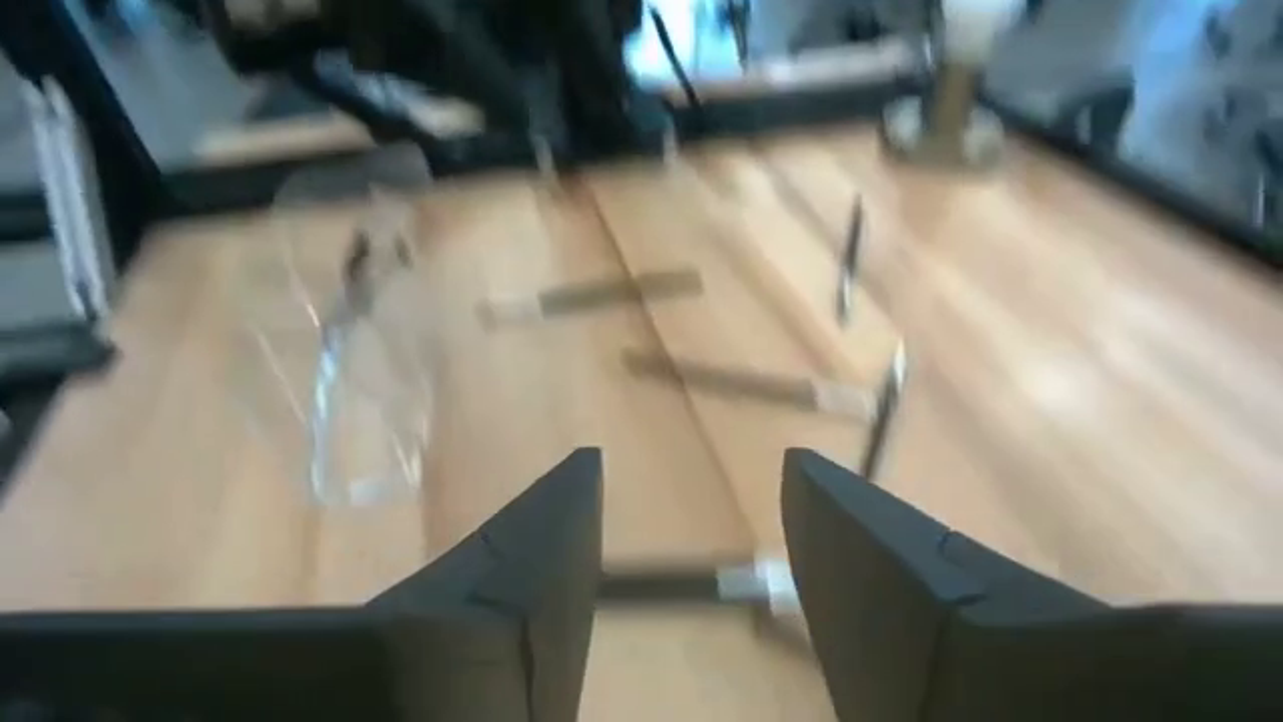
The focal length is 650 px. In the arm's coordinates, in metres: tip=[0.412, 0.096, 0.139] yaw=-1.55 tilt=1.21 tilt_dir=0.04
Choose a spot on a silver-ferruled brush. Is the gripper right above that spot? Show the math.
Silver-ferruled brush: at (690, 584)
Where the gripper would land: below the image
Error right in the image ≈ 0.003 m
Error up in the image ≈ 0.071 m
Image right, in the arm's axes = (cos(yaw), sin(yaw)) = (cos(-1.55), sin(-1.55)) = (0.021, -1.000)
Image up, in the arm's axes = (-sin(yaw), cos(yaw)) = (1.000, 0.021)
Move = error right × image right + error up × image up = 0.003 × (0.021, -1.000) + 0.071 × (1.000, 0.021) = (0.071, -0.002) m
Target = tip + move = (0.412, 0.096) + (0.071, -0.002) = (0.483, 0.094) m
Length of the move = √(0.071² + (-0.002)²) = 0.071 m
Lined up (within 0.02 m)? 0.071 ≥ 0.02, so no
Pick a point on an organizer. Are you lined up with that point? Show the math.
Organizer: at (371, 351)
Where the gripper would land: below the image
Error right in the image ≈ -0.174 m
Error up in the image ≈ 0.222 m
Image right, in the arm's axes = (cos(yaw), sin(yaw)) = (cos(-1.55), sin(-1.55)) = (0.021, -1.000)
Image up, in the arm's axes = (-sin(yaw), cos(yaw)) = (1.000, 0.021)
Move = error right × image right + error up × image up = -0.174 × (0.021, -1.000) + 0.222 × (1.000, 0.021) = (0.218, 0.179) m
Target = tip + move = (0.412, 0.096) + (0.218, 0.179) = (0.630, 0.275) m
Length of the move = √(0.218² + 0.179²) = 0.282 m
Lined up (within 0.02 m)? 0.282 ≥ 0.02, so no
